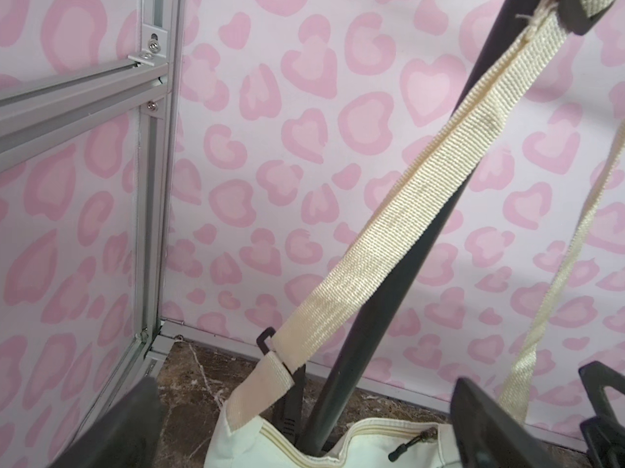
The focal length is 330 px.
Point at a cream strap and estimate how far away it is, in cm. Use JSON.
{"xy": [434, 176], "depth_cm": 15.0}
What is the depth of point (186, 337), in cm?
54.8
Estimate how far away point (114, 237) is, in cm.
39.5
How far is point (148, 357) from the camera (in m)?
0.51
